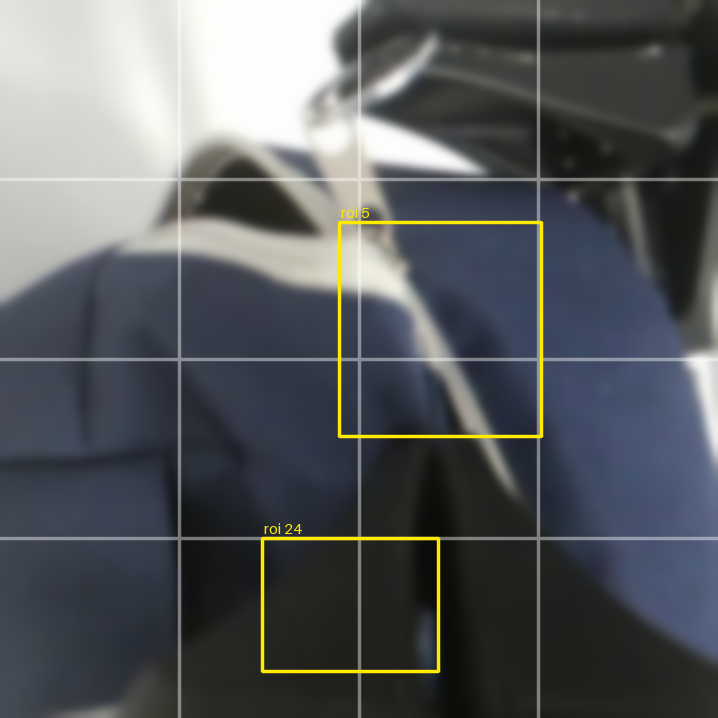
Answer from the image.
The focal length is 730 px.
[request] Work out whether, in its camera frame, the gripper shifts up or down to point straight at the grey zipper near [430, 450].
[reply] up
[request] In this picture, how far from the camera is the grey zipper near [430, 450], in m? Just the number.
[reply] 0.111
